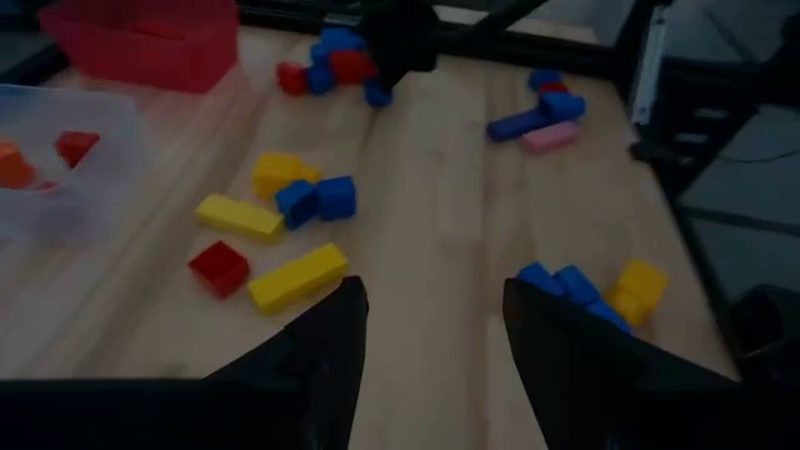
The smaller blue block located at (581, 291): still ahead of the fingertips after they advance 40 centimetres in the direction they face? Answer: no
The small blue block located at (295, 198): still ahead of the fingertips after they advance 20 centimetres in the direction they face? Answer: yes
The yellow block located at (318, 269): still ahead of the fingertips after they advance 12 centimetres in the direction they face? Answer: yes
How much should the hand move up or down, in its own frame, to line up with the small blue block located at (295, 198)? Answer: down 3.8 centimetres
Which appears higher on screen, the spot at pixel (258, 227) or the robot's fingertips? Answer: the spot at pixel (258, 227)
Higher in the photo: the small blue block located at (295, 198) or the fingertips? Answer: the small blue block located at (295, 198)
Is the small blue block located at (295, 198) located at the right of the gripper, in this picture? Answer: no
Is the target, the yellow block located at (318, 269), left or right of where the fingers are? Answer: left
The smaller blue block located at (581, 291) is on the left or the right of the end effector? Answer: right
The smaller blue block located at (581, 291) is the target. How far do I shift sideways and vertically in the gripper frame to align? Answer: right 12.6 centimetres / down 9.5 centimetres
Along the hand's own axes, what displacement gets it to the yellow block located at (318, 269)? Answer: left 7.8 centimetres / down 8.4 centimetres / forward 19.2 centimetres
